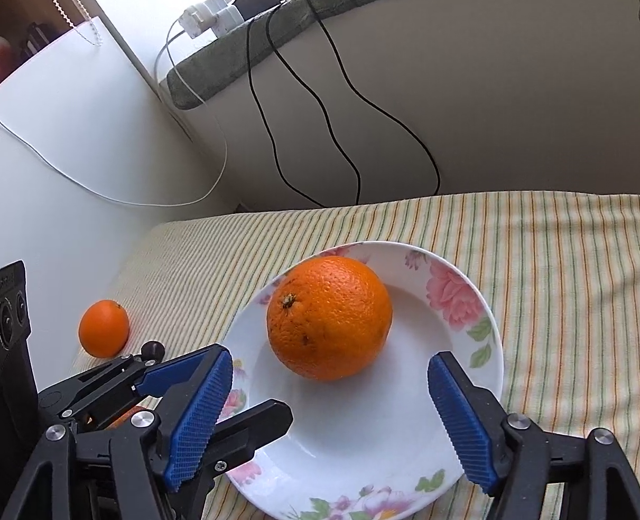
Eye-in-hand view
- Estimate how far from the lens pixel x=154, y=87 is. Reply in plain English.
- 19.3 inches from the camera.
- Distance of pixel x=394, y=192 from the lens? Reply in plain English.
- About 19.0 inches from the camera.
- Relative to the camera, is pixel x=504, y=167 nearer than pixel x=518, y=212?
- No.
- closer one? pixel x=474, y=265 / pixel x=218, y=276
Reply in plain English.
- Pixel x=474, y=265 is the nearer one.
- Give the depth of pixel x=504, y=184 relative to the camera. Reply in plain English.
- It's 15.6 inches away.
